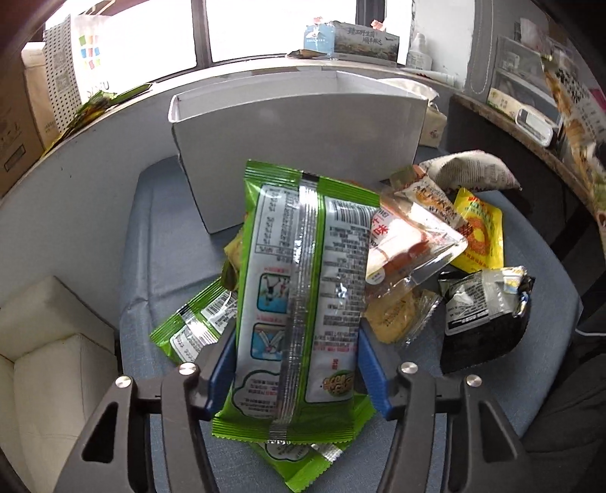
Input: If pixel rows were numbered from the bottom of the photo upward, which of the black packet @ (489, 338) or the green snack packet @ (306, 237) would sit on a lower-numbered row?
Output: the black packet
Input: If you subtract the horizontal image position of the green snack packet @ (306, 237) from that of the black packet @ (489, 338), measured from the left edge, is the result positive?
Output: yes
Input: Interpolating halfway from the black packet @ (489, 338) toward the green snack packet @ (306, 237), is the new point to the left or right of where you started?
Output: left
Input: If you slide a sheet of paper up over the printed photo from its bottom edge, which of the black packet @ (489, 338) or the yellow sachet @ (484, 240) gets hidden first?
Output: the black packet
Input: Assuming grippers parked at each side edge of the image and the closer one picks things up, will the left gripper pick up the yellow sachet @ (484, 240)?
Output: no
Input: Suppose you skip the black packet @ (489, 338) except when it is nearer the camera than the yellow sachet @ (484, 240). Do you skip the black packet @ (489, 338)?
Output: no
